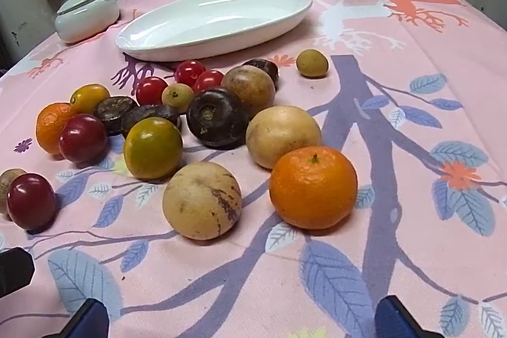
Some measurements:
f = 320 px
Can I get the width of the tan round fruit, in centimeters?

Approximately 4.0 cm.

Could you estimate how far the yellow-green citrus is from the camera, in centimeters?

Approximately 18.6 cm.

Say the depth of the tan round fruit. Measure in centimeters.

Approximately 15.0 cm.

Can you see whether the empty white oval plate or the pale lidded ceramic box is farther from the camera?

The pale lidded ceramic box.

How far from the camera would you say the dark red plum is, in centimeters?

Approximately 18.2 cm.

